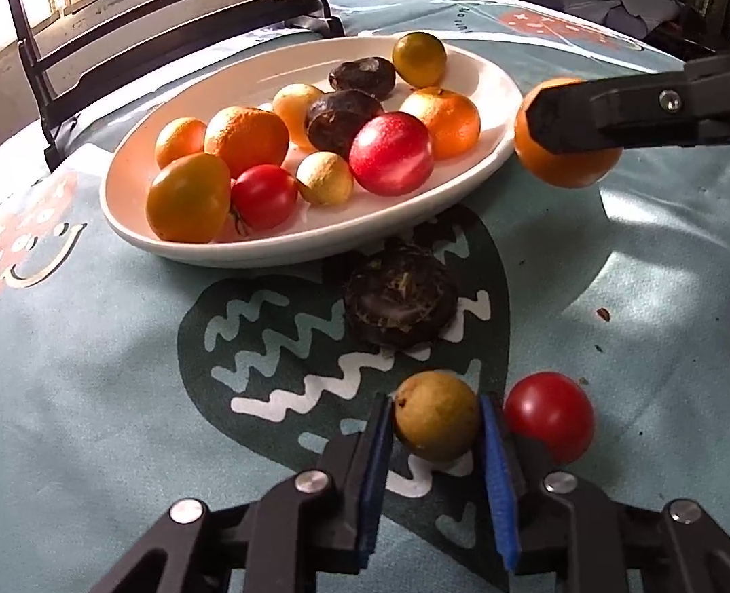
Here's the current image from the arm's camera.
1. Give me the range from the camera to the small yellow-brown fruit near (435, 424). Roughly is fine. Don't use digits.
Eleven centimetres
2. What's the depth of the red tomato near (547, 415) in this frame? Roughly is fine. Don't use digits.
Eleven centimetres
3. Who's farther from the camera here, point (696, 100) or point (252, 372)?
Point (252, 372)
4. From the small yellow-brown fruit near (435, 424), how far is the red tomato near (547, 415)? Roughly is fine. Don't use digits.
Three centimetres
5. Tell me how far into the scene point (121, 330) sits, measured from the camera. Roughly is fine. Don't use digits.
Eighteen centimetres
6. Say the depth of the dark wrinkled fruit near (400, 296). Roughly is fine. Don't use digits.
Fourteen centimetres
